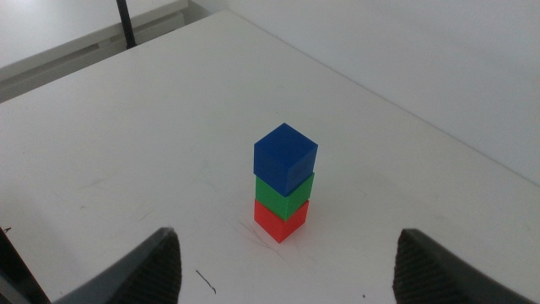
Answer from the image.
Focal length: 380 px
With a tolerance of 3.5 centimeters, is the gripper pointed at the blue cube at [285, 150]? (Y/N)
N
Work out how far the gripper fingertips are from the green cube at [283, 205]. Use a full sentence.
The green cube at [283, 205] sits 32.5 centimeters from the gripper's fingertips.
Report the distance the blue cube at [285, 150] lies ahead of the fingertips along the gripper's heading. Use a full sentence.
The approach depth from the fingertips to the blue cube at [285, 150] is about 28.0 centimeters.
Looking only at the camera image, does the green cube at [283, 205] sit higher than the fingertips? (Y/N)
Y.
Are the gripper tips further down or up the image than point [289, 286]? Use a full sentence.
The gripper tips are further up in the image.
